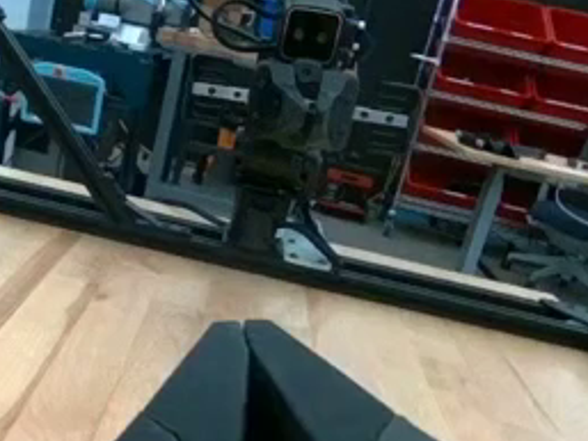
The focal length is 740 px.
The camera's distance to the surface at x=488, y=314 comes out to 0.783 m.
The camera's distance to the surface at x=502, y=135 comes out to 4.062 m.
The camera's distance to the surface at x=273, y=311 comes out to 0.670 m.
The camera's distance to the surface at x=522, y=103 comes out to 4.023 m.
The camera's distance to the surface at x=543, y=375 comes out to 0.696 m.
